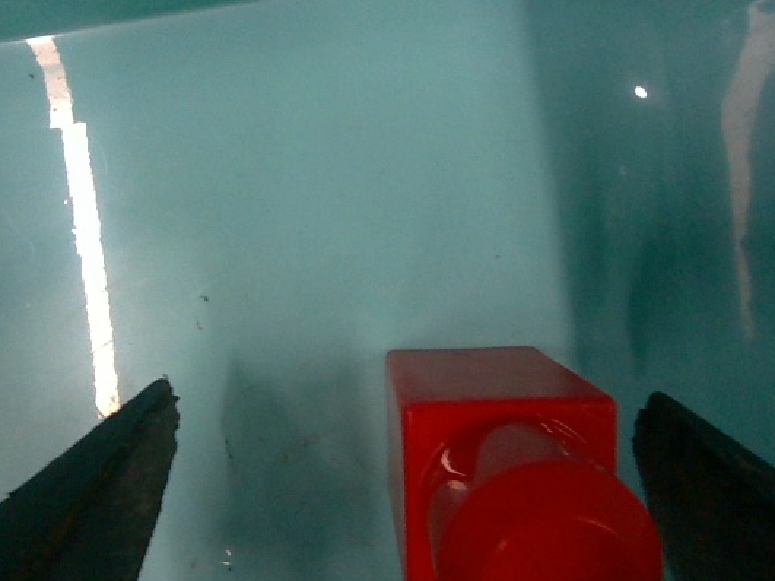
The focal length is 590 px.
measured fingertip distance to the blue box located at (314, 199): 44 millimeters
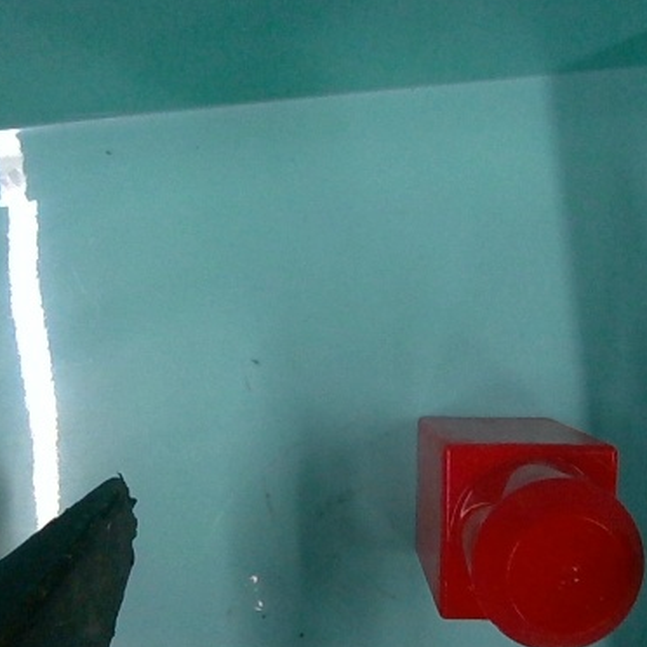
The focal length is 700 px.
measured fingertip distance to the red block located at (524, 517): 15 millimeters
